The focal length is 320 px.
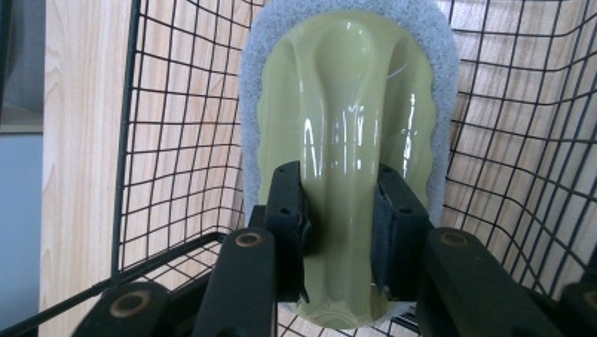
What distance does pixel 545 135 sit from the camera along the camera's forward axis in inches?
5.18

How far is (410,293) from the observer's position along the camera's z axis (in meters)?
0.08

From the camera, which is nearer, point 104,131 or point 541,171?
point 541,171

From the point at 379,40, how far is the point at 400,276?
0.199 ft

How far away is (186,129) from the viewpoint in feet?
0.69

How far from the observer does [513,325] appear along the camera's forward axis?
48 millimetres

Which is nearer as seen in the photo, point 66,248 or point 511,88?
point 511,88

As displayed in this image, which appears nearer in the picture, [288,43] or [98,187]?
[288,43]

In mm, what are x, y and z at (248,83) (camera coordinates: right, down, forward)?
(-18, -31, 118)

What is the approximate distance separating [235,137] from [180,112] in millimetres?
46

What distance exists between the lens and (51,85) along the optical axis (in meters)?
0.27

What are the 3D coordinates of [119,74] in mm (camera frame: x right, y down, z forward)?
(-131, -69, 237)

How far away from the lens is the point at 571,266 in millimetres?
133

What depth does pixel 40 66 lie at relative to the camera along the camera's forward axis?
129.5cm

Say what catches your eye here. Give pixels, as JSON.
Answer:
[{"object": "wire basket", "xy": [171, 126]}]

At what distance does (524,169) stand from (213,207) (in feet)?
0.55

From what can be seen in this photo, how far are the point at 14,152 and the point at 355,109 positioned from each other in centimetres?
134.5

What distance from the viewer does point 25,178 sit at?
42.99 inches
